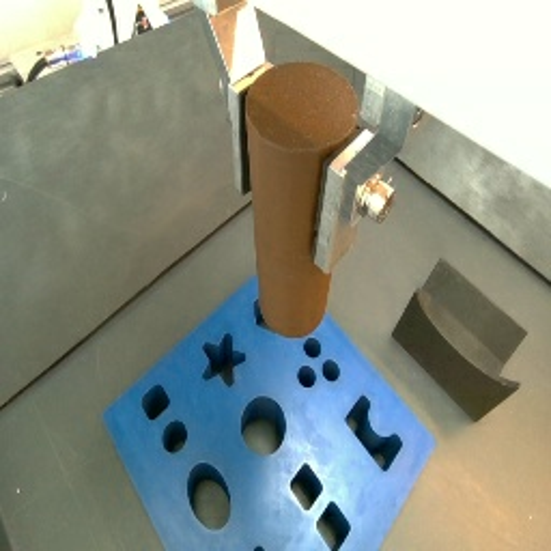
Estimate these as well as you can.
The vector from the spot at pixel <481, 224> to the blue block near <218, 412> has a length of 467 millimeters.
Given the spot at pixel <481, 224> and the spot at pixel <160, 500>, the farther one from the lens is the spot at pixel <481, 224>.
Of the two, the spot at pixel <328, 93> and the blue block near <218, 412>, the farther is the blue block near <218, 412>.
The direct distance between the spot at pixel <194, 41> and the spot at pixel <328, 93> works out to 382 millimeters.
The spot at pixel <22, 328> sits 358 millimeters from the camera.
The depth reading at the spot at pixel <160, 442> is 305 millimeters.
